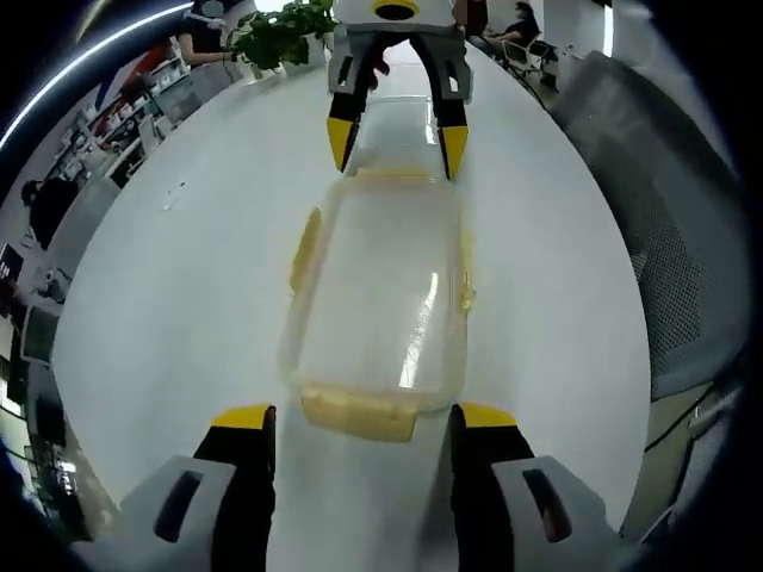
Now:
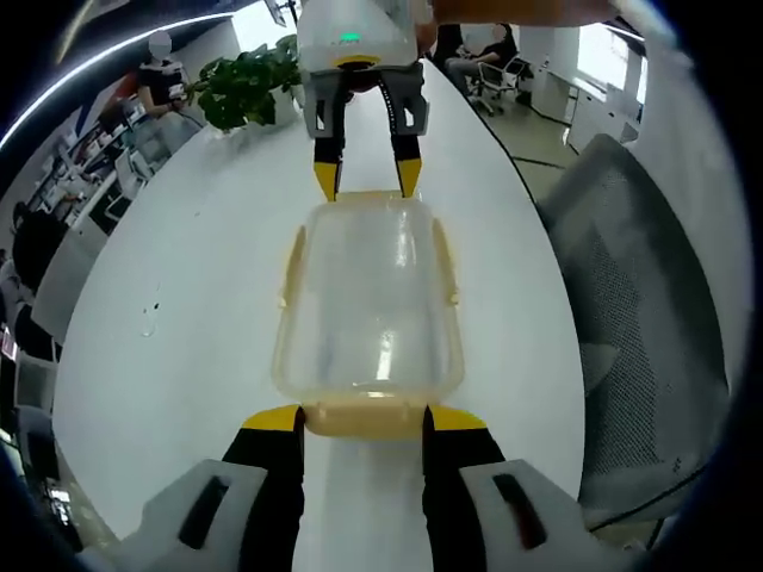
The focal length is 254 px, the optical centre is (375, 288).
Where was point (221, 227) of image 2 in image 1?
[256, 123]
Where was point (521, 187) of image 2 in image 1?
[533, 100]
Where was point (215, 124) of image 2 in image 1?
[254, 61]
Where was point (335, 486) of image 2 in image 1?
[343, 288]
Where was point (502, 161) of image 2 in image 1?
[515, 85]
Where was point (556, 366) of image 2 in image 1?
[584, 201]
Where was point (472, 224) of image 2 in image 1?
[488, 108]
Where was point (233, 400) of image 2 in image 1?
[243, 223]
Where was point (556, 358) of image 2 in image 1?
[582, 195]
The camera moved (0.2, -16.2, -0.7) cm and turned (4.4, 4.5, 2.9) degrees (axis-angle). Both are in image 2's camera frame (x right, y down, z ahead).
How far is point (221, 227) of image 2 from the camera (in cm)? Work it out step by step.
Same point in image 1: (256, 123)
Lens distortion: too large to triangulate
Depth ≈ 37.0 cm
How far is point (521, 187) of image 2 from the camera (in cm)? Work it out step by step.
Same point in image 1: (533, 100)
Lens distortion: too large to triangulate
Depth ≈ 34.4 cm
